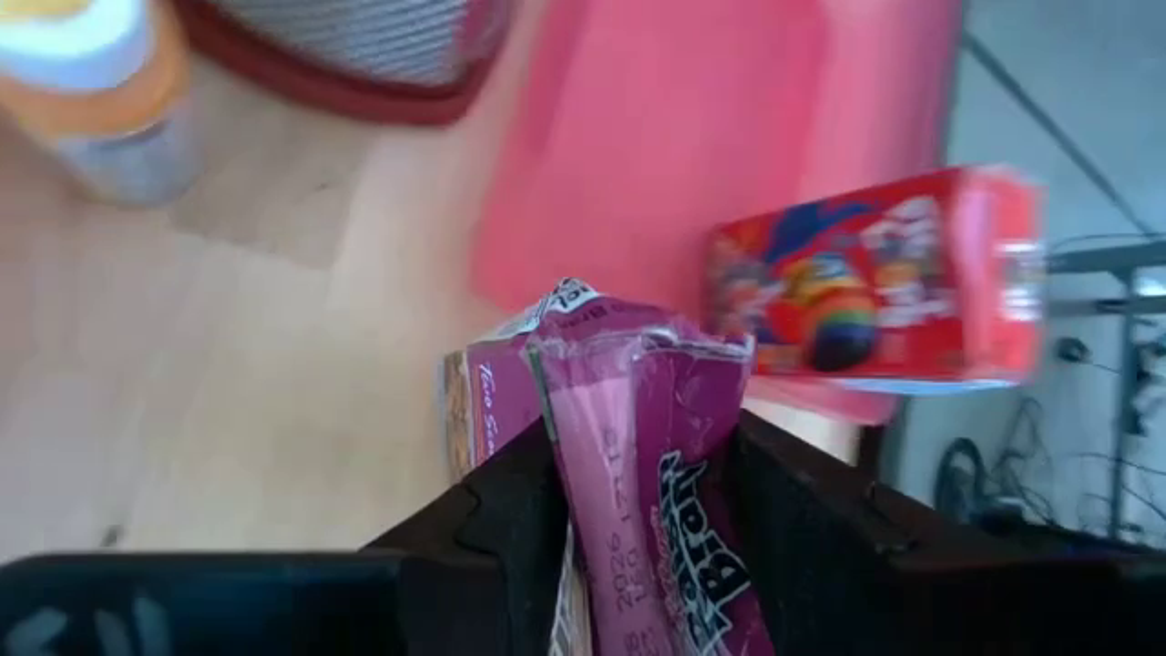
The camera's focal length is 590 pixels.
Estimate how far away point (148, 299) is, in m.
0.175
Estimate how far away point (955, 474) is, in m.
1.842
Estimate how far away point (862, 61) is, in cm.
37.4
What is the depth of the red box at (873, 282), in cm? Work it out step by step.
True size ≈ 7.7 cm
Edge pixels: (871, 187), (877, 389)
Size in the image = √((877 - 871)² + (389 - 187)²) = 202 px
Distance = focal length × true size / size in the image = 590 × 7.7 / 202 = 22.5 cm
